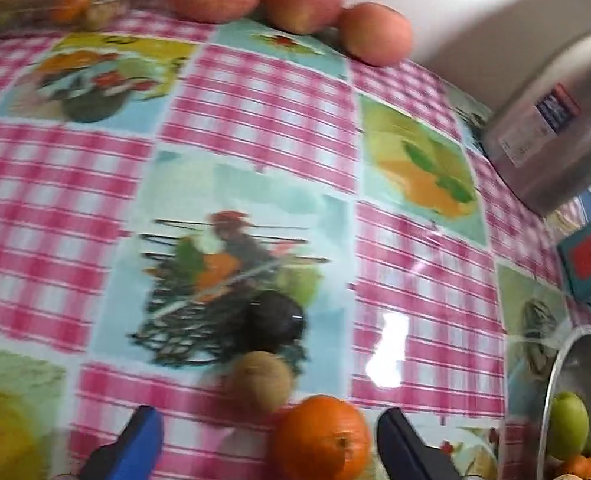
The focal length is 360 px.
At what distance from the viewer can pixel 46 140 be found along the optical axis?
169 mm

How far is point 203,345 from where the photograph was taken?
149 mm

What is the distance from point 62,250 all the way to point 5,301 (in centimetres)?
3.7

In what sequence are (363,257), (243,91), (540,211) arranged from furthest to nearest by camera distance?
(540,211) → (243,91) → (363,257)

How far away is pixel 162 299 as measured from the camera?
153 mm

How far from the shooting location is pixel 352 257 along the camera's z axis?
7.88 inches

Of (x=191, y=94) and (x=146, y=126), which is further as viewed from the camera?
(x=191, y=94)

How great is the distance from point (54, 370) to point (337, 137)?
0.713 ft

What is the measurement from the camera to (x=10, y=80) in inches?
7.12

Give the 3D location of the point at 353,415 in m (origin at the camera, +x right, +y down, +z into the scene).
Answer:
(0.024, 0.067, 0.127)

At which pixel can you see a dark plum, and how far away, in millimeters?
(275,317), 148 millimeters

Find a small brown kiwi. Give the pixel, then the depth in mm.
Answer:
(258, 383), 129 mm

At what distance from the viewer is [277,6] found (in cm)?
28.9

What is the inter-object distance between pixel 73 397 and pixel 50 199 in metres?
0.100

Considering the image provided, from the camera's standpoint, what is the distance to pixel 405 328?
190 mm

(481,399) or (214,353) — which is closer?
(214,353)

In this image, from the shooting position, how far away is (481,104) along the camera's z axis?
1.335 feet

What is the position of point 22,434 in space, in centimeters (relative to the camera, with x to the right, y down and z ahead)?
(-11.2, 7.4, 10.0)

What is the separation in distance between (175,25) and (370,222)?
9.37 inches
